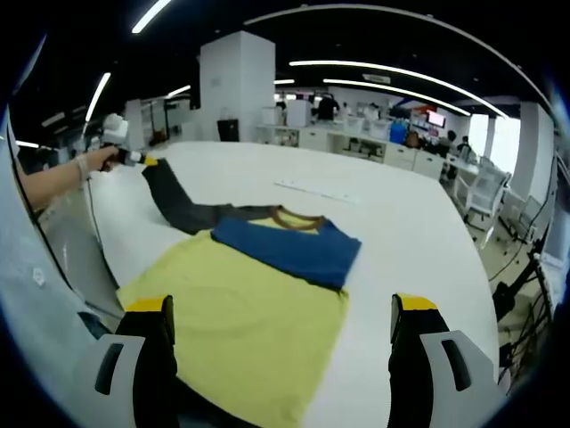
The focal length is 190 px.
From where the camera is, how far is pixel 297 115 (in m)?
2.379

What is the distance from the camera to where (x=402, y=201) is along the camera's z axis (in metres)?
0.576

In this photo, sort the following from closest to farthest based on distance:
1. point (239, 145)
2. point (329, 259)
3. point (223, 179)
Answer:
point (329, 259) < point (223, 179) < point (239, 145)

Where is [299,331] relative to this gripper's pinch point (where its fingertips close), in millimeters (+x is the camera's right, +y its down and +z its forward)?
(15, 110, 102)

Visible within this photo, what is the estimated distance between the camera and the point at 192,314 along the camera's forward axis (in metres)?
0.243

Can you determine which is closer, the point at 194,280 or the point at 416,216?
the point at 194,280

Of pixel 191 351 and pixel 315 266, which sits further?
pixel 315 266

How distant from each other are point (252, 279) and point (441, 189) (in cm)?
98.0

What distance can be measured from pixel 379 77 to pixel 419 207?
6.144 metres

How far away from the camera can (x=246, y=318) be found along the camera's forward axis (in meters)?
0.246

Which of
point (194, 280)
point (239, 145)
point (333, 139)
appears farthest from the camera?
point (333, 139)

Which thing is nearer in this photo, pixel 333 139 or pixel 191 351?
pixel 191 351

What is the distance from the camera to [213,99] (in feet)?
8.919

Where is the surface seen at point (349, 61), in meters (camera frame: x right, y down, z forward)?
(1.722, -3.867, 3.370)

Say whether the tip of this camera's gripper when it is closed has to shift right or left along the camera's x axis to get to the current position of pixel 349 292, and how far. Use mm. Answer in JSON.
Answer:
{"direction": "right", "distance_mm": 104}

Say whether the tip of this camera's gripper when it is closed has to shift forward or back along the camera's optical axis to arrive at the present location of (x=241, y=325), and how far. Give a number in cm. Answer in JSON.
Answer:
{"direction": "forward", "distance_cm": 10.9}

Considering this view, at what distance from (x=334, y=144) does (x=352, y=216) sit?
251.4 centimetres

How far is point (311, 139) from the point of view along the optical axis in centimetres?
240.2

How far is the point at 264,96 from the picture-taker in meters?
2.932

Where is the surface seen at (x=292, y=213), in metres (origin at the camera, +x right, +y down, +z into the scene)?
(0.029, -0.002, 0.492)

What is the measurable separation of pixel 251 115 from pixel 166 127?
4227 millimetres

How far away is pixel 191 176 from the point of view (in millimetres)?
768

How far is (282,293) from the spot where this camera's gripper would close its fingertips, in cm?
17.6

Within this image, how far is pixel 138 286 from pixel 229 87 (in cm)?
317.8

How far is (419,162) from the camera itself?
1.784 m

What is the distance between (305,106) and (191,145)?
161.8 centimetres

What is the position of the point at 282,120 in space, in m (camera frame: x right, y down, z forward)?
(0.022, -1.439, 2.666)
